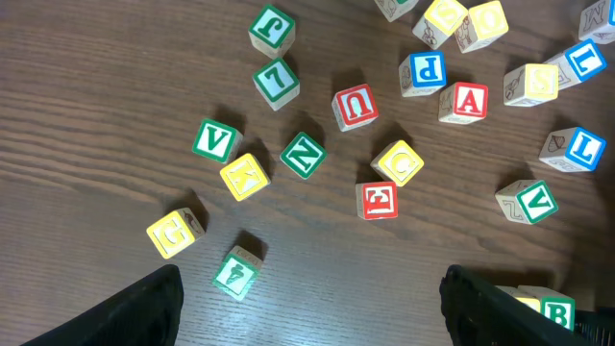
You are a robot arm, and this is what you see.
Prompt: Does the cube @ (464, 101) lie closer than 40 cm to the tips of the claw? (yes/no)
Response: Yes.

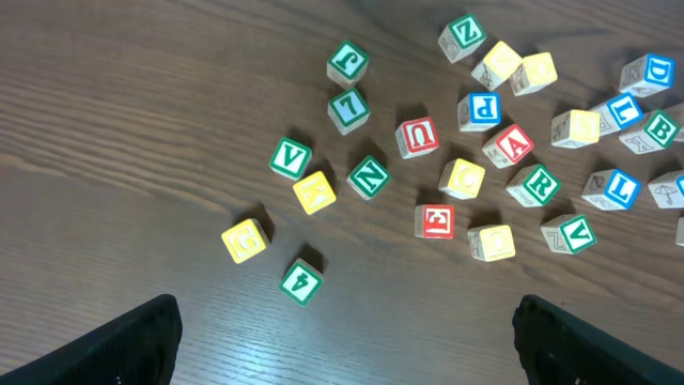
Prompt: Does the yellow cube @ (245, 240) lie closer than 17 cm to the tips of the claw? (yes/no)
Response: No.

